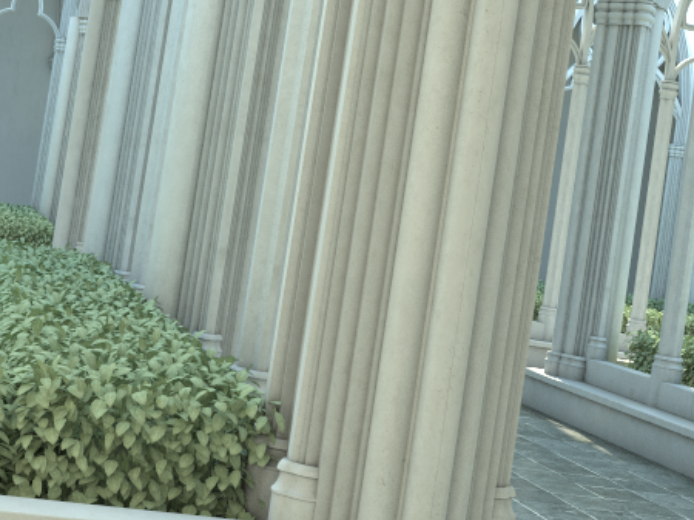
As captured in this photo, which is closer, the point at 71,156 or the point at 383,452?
the point at 383,452

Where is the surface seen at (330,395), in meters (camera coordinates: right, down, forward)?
(-0.05, 0.40, 4.12)

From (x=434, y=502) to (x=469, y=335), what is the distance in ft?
1.58

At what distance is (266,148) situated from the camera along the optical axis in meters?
7.88

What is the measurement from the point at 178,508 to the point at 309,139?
51.1 inches

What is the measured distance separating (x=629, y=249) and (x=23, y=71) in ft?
60.2

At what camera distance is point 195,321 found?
25.3 ft

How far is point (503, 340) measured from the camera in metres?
4.21

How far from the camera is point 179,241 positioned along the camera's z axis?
7.78 meters

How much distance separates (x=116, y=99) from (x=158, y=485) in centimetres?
820

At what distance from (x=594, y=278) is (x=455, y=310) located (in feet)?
31.7

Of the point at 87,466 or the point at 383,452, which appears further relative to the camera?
the point at 87,466

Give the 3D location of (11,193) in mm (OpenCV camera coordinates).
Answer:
(-7160, -1403, 28825)

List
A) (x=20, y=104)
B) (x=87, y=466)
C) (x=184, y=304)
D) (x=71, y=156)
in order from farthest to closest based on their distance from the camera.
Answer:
(x=20, y=104)
(x=71, y=156)
(x=184, y=304)
(x=87, y=466)

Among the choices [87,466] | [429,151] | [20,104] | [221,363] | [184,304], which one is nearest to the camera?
[429,151]

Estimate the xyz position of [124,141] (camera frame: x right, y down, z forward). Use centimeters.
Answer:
(-201, -107, 1219)

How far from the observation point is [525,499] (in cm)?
872

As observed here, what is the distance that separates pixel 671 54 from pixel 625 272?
6.18 meters

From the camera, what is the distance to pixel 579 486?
951 cm

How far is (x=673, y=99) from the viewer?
18.8 m

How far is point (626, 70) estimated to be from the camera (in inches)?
525

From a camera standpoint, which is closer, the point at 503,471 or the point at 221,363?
the point at 503,471

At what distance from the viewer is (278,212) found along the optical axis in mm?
6289
